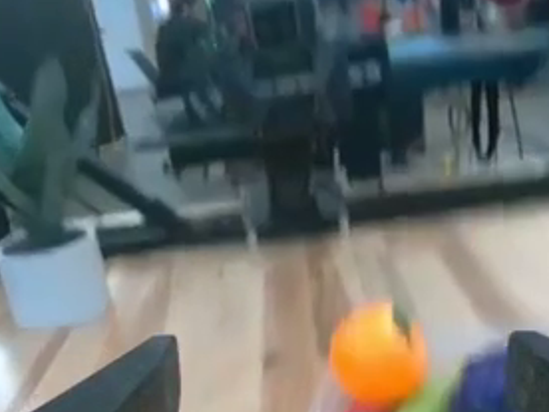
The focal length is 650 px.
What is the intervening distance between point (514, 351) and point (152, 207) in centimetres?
68.6

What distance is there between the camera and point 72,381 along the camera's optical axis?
50.1 centimetres

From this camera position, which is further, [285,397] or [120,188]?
[120,188]

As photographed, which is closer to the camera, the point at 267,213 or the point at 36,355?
the point at 36,355

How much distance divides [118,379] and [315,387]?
1.245ft

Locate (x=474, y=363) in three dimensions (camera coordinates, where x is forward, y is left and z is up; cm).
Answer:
(31.0, -9.8, -7.7)

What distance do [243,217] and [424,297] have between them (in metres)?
0.28

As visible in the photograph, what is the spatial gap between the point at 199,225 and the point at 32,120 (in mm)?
269

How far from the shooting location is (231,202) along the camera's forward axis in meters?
0.89

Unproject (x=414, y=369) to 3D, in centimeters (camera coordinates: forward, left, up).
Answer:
(34.1, -7.5, -8.8)

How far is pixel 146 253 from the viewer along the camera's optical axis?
76.8cm

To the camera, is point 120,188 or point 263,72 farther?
point 120,188

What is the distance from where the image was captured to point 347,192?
0.85 m

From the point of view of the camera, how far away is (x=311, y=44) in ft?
1.96

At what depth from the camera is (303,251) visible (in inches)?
27.91

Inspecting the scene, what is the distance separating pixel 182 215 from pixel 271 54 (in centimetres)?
25.5

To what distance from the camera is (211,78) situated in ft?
1.93

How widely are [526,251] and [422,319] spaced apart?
0.17 meters

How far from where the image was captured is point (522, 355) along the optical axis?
0.10 m

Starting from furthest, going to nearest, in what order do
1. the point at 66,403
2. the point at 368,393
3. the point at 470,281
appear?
1. the point at 470,281
2. the point at 368,393
3. the point at 66,403

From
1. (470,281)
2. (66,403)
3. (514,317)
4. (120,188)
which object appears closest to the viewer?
(66,403)

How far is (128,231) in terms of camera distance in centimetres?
79.8

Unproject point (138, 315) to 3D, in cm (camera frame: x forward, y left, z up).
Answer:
(60.2, 12.7, -10.3)
